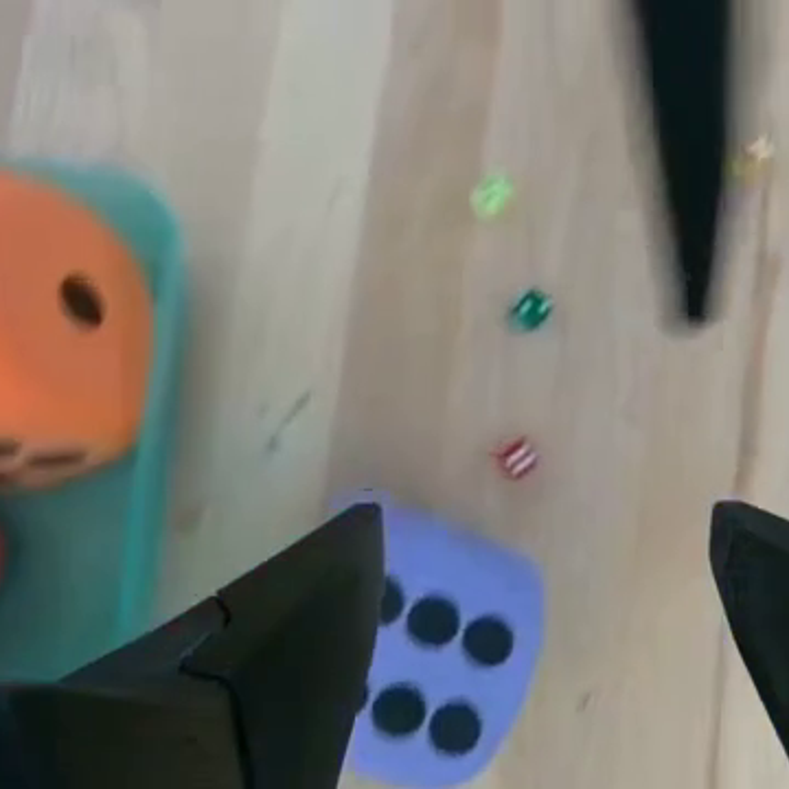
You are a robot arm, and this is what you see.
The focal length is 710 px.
Input: Robot, how far are your fingertips from the teal-green tray @ x=106, y=527?
Output: 9.0 inches
